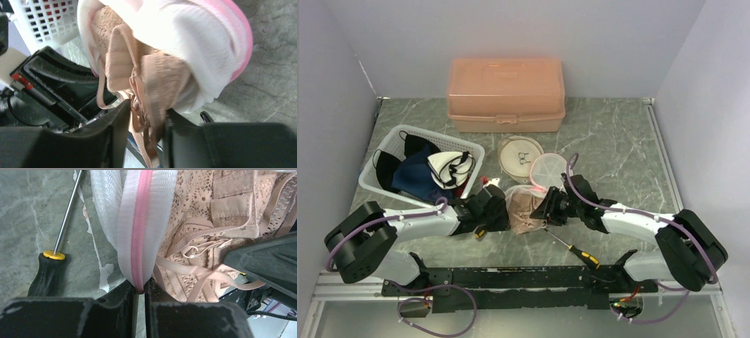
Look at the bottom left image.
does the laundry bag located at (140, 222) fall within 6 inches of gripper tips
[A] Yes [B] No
[A] Yes
